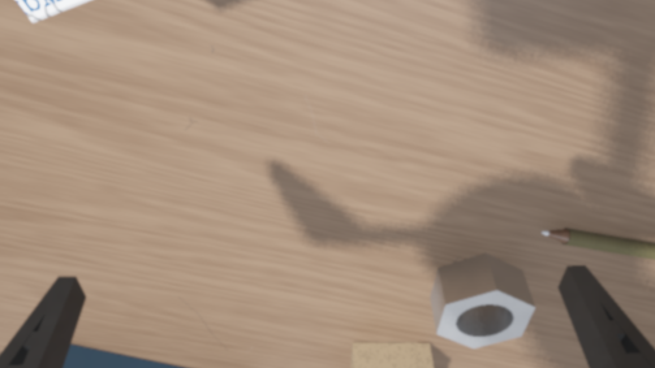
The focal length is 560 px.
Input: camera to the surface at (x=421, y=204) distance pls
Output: roughly 22.8 centimeters
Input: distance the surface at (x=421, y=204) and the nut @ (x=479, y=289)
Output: roughly 4.5 centimeters
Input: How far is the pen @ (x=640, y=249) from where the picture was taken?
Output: roughly 23.8 centimeters
